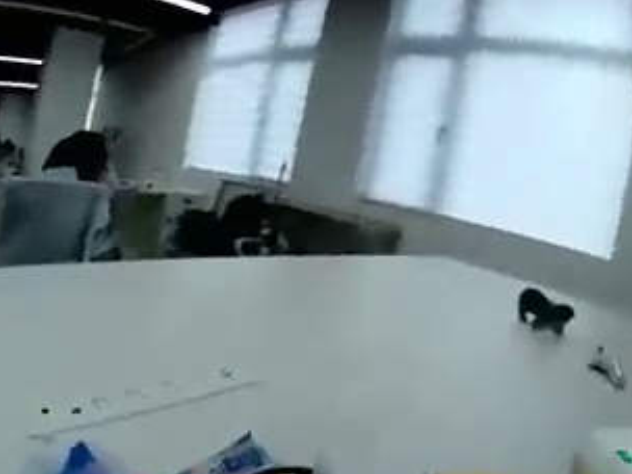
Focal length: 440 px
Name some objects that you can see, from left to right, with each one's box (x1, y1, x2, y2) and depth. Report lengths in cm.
white power strip: [29, 368, 260, 437], 41.0 cm
gray office chair: [110, 183, 168, 260], 270.3 cm
black toy figurine: [518, 287, 574, 337], 100.1 cm
small silver object: [588, 347, 626, 391], 78.0 cm

